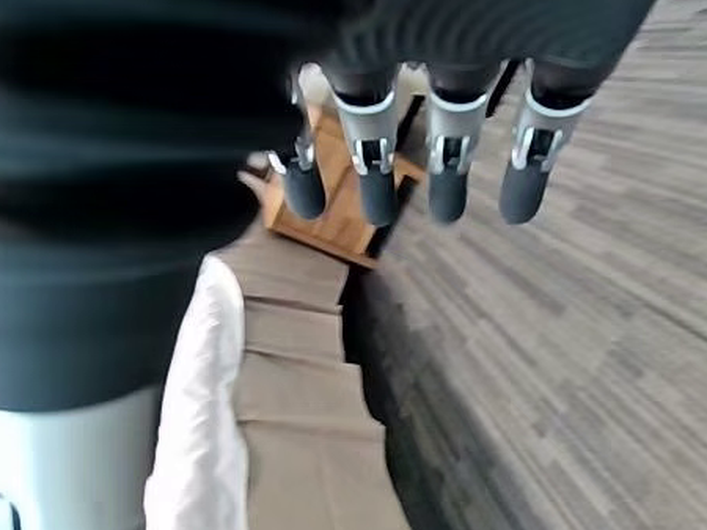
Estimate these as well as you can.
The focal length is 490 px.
> Could you estimate how far the spot at [476, 112] is from the camera? Reply in plain English.
The depth is 5.7in.
> How far off is the spot at [560, 378] from whoever took this picture? Reply in plain English.
The camera is 32.6in from the spot at [560, 378].
> Say how far the spot at [82, 345] is from the spot at [560, 378]. Reply in plain English.
I get 34.3in.
> Need to know the nearer one: the spot at [662, 150] or the spot at [264, 527]. Reply in plain English.
Pretty sure it's the spot at [264, 527].
